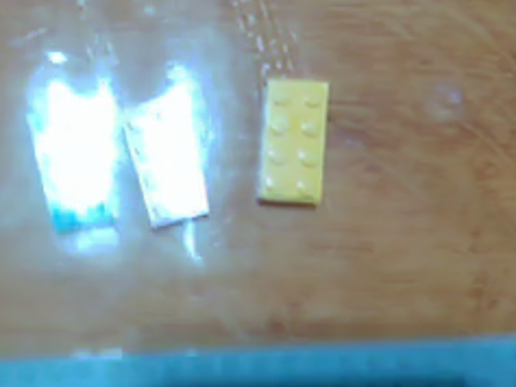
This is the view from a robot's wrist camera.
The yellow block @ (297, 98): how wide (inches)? 0.6 in
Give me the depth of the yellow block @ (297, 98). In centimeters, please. 26.1 cm
